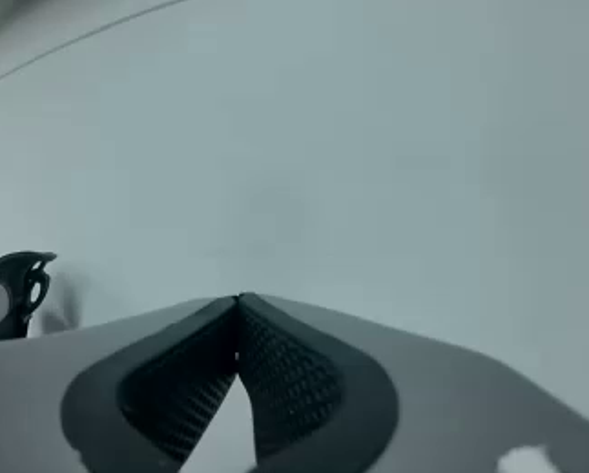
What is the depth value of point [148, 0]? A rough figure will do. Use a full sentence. From where the picture was taken, point [148, 0] is about 0.73 meters away.
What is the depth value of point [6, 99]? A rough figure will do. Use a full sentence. From where the picture was taken, point [6, 99] is about 0.81 meters away.
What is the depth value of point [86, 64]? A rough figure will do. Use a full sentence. From where the picture was taken, point [86, 64] is about 0.75 meters away.
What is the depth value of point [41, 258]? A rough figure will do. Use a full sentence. From where the picture was taken, point [41, 258] is about 0.58 meters away.
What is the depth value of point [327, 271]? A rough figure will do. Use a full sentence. From where the picture was taken, point [327, 271] is about 0.67 meters away.
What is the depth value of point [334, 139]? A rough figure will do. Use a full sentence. From where the picture was taken, point [334, 139] is about 0.67 meters away.
